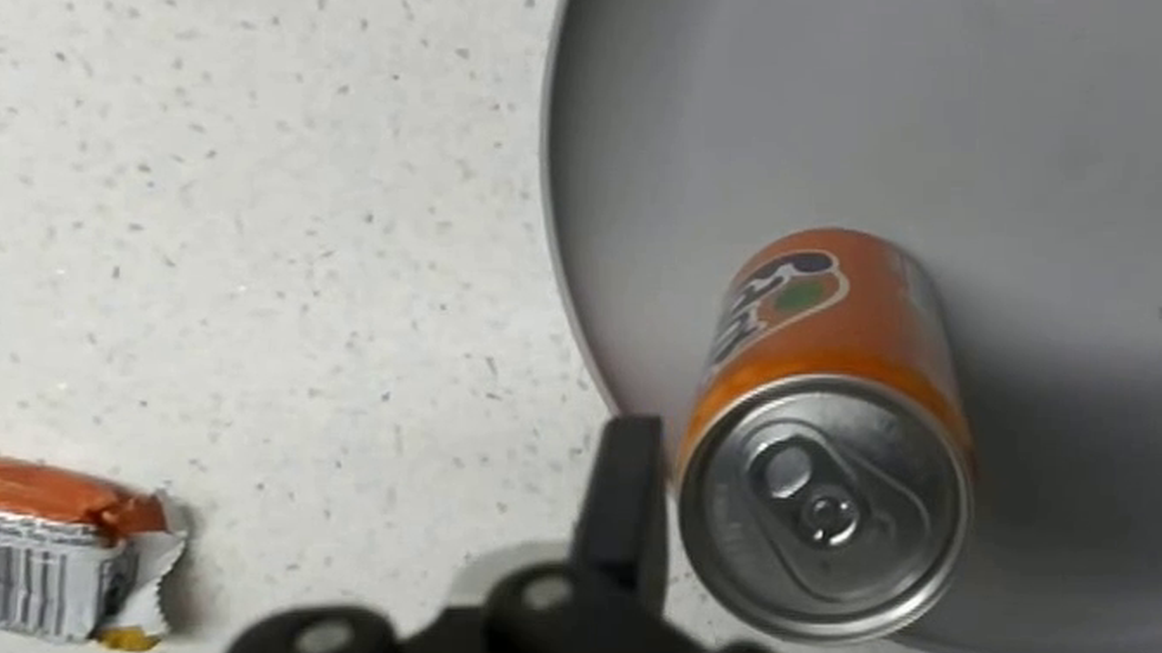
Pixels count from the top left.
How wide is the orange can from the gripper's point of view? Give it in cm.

5.0 cm.

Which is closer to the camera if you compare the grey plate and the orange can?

The orange can.

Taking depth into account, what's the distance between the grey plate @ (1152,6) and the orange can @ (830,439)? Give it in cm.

14.5 cm.

